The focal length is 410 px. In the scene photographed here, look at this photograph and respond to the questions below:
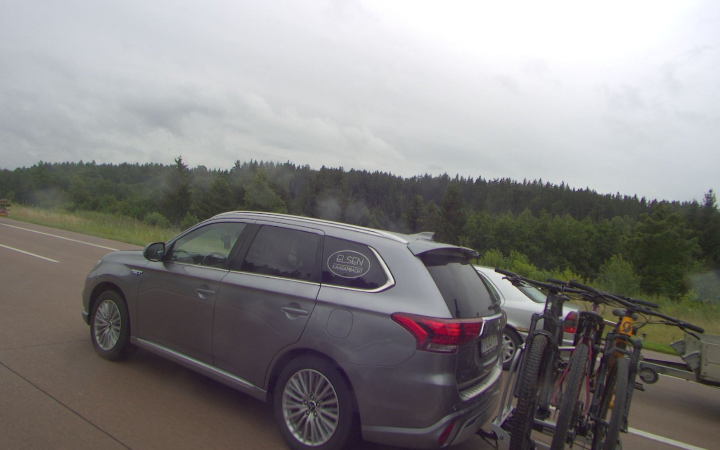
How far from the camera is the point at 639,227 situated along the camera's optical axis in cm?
3645

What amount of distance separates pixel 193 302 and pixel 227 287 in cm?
40

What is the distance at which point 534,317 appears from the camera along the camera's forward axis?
7.53ft

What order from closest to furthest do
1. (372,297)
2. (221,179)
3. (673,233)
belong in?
(372,297), (673,233), (221,179)

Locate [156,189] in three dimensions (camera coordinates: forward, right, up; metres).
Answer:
(77.10, -37.93, 6.40)

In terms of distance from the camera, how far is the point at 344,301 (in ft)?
8.86

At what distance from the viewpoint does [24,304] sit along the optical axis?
603 centimetres

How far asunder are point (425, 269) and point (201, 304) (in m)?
2.00

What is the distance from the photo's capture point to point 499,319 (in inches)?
92.5

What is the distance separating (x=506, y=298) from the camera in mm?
2408

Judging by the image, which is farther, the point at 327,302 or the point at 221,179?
the point at 221,179

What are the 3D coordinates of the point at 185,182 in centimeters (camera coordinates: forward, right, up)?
(7466, -3142, 741)

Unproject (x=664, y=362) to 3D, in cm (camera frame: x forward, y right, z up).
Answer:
(560, 419, -182)

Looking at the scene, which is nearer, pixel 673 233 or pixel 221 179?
pixel 673 233

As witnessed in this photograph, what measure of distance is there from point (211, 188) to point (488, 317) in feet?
251

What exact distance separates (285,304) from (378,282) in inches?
29.4

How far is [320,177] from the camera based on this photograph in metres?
68.2

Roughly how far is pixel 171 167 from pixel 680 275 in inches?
2838

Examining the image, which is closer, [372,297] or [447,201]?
[372,297]

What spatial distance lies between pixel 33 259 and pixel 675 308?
28854mm

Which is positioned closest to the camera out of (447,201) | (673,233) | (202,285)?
(202,285)

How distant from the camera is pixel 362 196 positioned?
60619mm

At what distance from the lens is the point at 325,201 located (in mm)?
62012
